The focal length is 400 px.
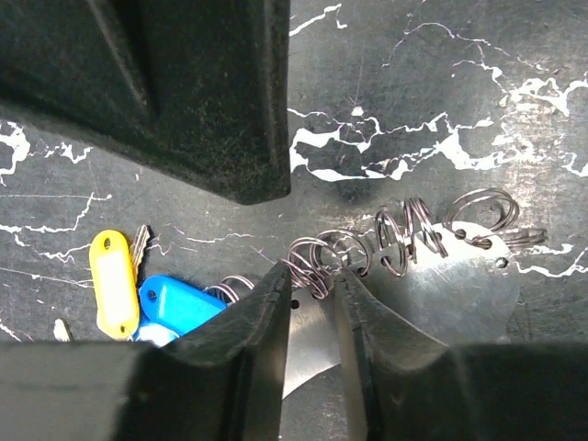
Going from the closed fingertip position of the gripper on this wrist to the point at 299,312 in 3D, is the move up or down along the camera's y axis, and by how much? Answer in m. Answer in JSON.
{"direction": "down", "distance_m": 0.018}

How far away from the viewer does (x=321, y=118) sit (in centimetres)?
15.8

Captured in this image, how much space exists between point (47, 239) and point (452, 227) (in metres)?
0.188

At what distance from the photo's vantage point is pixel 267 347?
0.087 m

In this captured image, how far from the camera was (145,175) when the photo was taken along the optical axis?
7.21 inches

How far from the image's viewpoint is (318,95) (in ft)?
0.520

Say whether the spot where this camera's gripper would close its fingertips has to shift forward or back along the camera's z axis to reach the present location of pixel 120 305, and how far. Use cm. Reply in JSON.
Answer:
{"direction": "forward", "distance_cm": 3.6}

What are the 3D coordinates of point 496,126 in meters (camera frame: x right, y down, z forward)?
(0.073, -0.034, 0.138)

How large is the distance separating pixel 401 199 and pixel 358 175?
0.062 feet

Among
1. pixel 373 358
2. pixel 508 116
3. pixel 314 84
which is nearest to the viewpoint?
pixel 373 358

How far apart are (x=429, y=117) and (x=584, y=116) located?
0.052 m

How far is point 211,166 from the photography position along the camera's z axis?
8.0cm

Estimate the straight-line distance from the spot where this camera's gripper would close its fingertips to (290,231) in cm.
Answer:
2.1

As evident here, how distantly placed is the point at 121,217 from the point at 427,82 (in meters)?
0.144

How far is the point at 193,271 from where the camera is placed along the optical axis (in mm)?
176

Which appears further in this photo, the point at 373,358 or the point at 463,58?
the point at 463,58

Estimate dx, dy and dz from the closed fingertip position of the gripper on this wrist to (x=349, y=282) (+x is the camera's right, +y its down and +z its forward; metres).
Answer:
(0.010, -0.001, -0.031)

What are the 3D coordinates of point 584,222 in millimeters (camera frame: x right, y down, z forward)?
(100, 1, 130)

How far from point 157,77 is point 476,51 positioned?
123 millimetres

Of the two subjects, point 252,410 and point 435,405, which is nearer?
point 435,405

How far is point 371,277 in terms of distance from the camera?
0.152 m

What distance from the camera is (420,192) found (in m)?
0.146

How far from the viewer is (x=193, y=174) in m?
0.080

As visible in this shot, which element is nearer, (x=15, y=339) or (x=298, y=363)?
(x=298, y=363)

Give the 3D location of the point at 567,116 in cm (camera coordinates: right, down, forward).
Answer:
(9.5, -3.6, 13.1)

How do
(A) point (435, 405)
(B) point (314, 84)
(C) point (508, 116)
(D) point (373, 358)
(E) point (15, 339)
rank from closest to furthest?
(A) point (435, 405) < (D) point (373, 358) < (C) point (508, 116) < (B) point (314, 84) < (E) point (15, 339)

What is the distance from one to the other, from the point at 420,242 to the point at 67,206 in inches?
6.48
